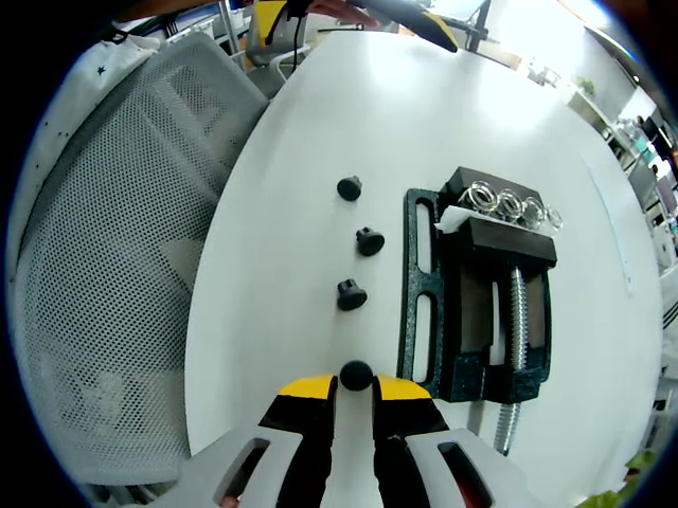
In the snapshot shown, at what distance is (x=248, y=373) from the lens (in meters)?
0.13

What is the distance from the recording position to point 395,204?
0.16 metres

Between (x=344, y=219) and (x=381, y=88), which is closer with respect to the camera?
(x=344, y=219)

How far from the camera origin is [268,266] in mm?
149

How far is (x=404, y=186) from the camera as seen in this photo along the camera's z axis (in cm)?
16.9

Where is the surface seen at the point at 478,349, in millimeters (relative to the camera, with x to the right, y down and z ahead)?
(73, 46, 107)

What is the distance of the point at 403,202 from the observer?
16.4cm

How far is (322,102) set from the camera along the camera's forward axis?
0.21 metres

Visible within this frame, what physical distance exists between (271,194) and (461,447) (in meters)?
0.19

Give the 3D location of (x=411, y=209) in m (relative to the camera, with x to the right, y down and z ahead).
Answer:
(0.046, -0.044, 0.157)

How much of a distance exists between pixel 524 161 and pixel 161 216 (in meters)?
0.40

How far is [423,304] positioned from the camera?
139mm

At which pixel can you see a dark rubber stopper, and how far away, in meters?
(356, 374), 0.116 meters

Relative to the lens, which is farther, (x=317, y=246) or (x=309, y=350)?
(x=317, y=246)

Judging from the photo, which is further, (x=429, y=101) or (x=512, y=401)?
(x=429, y=101)

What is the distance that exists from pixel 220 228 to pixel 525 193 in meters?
0.24

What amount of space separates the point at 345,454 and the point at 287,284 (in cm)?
12.3

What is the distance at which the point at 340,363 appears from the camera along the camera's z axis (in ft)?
0.43

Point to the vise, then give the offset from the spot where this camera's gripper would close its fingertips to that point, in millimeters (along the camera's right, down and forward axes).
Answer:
[477,307], offset (70, -39, -11)
